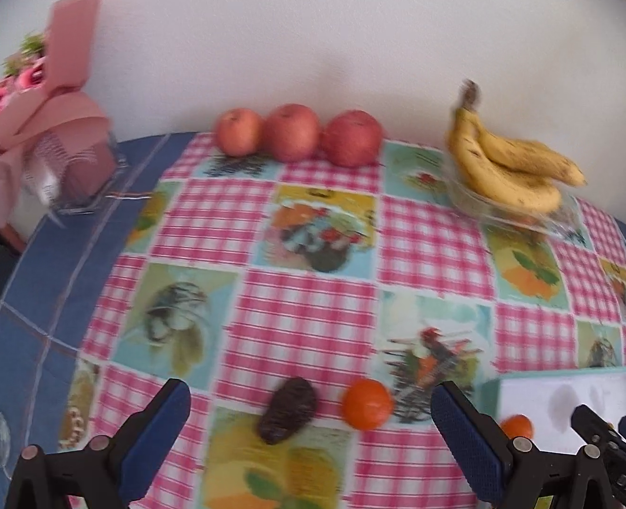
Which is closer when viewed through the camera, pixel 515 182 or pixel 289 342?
pixel 289 342

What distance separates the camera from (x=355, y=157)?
1.101ft

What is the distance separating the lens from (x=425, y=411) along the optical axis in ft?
0.64

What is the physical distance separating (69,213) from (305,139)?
0.39m

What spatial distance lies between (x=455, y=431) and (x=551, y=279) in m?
0.30

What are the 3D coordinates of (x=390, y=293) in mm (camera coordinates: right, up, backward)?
(70, -34, -254)

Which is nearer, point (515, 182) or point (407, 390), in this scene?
point (407, 390)

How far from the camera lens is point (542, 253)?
0.28m

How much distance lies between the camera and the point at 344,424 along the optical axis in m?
0.19

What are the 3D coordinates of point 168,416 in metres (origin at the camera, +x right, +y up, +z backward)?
(-0.050, -0.053, -0.078)

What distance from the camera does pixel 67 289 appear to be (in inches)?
10.62

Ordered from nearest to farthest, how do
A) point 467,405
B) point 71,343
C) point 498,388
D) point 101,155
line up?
1. point 467,405
2. point 498,388
3. point 71,343
4. point 101,155

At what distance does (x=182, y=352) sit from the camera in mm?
228

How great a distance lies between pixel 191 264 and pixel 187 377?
11.6cm

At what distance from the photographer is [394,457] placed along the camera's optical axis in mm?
176

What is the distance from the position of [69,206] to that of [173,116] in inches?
9.07

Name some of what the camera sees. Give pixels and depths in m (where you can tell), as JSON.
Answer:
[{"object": "mandarin", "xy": [367, 410], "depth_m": 0.174}, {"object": "pink bouquet", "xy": [35, 119]}, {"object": "dark wrinkled fruit", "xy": [287, 417], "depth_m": 0.172}]

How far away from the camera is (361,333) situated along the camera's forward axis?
236mm
